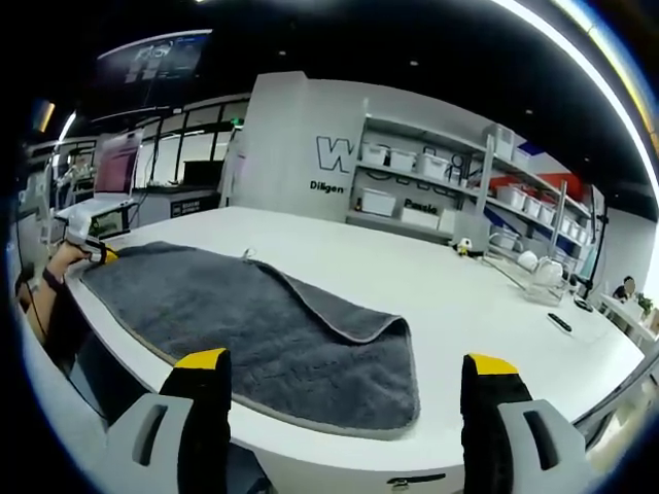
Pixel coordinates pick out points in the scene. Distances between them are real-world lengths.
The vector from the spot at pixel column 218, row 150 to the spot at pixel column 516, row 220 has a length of 5.32 metres.
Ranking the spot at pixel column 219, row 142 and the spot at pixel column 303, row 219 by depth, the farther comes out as the spot at pixel column 219, row 142.
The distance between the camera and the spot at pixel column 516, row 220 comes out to 2.63 metres.
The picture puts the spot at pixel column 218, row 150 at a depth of 3.27 metres.
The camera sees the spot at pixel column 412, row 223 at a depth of 2.40 metres.
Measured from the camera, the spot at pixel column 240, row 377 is 0.19 metres away.
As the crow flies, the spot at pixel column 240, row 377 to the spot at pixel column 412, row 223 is 2.44 metres.
